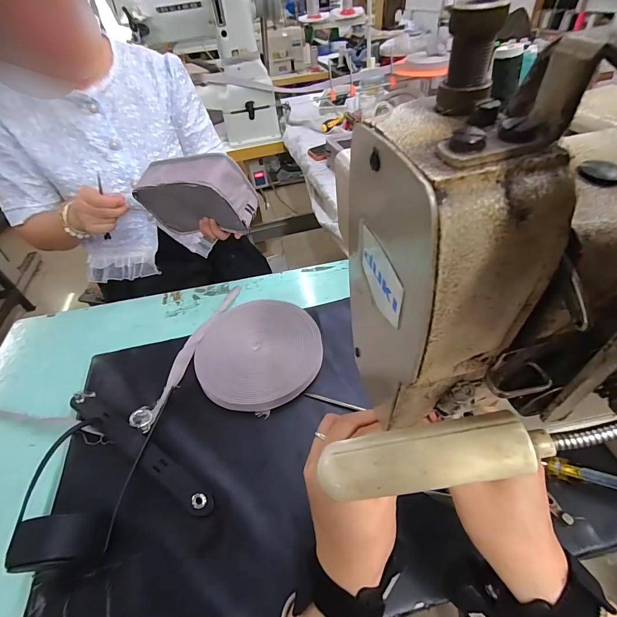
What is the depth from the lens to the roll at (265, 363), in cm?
49.3
